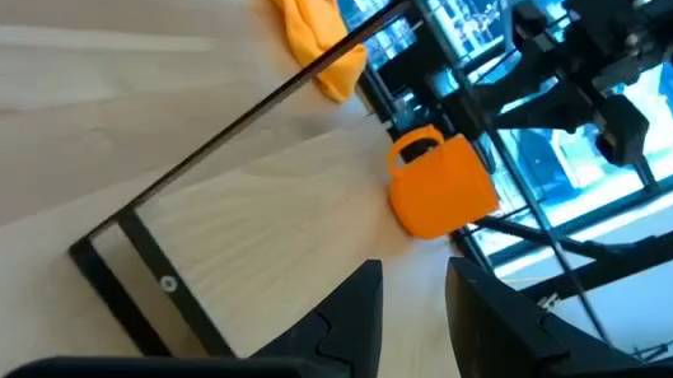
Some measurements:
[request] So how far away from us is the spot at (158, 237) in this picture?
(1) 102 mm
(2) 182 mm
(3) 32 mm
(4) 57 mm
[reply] 2
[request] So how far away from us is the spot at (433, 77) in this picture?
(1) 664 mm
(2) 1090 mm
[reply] 2
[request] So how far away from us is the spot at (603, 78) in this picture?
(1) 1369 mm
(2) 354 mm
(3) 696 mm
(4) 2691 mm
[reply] 2
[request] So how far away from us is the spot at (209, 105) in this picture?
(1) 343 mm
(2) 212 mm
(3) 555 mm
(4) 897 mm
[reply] 1
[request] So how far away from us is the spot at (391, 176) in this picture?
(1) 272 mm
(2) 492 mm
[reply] 2
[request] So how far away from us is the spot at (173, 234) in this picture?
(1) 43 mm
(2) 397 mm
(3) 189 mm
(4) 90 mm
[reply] 3
